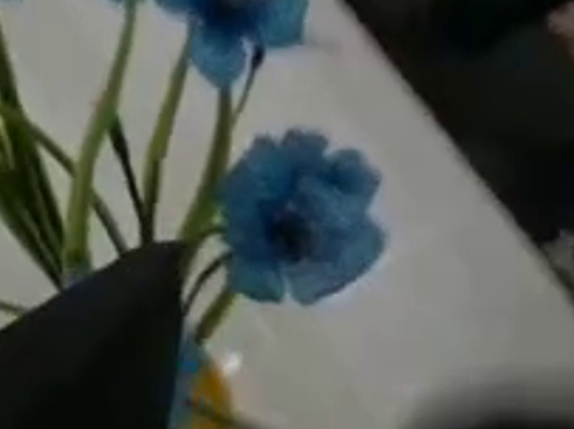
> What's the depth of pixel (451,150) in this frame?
~49.8 centimetres.
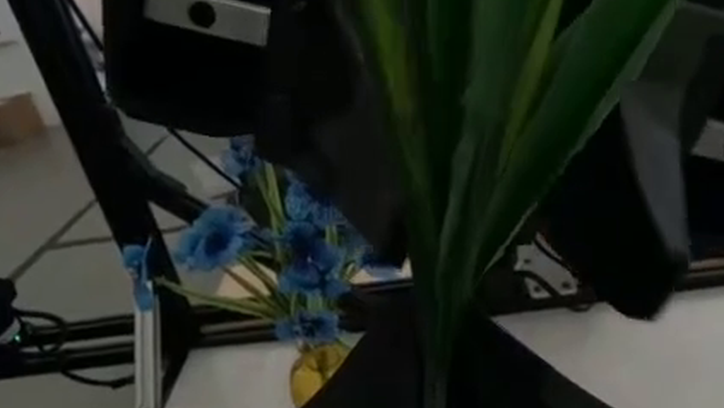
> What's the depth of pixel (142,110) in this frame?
~14.8 centimetres.
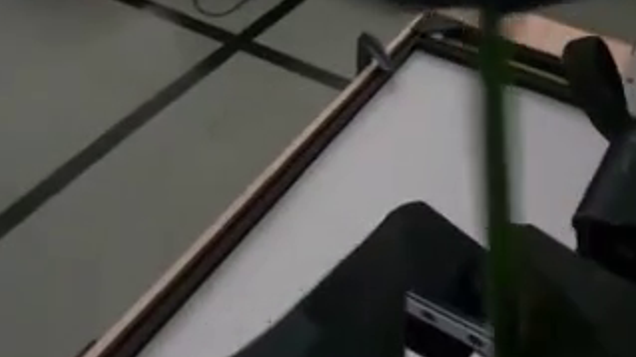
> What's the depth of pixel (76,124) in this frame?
~213.0 centimetres.
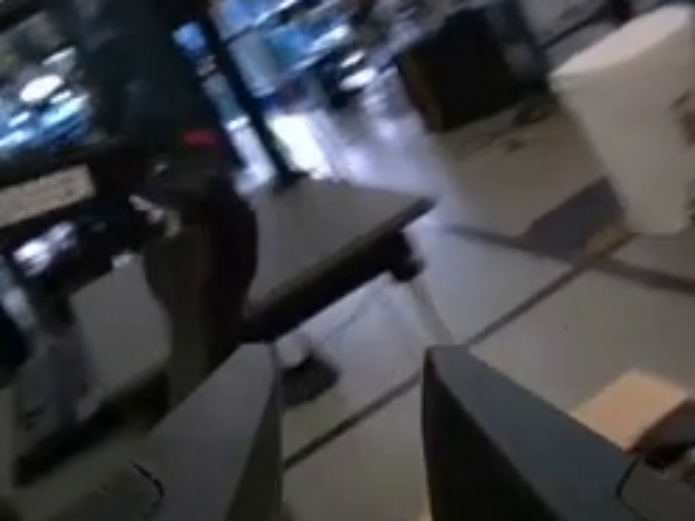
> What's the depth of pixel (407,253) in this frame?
~114.8 centimetres.
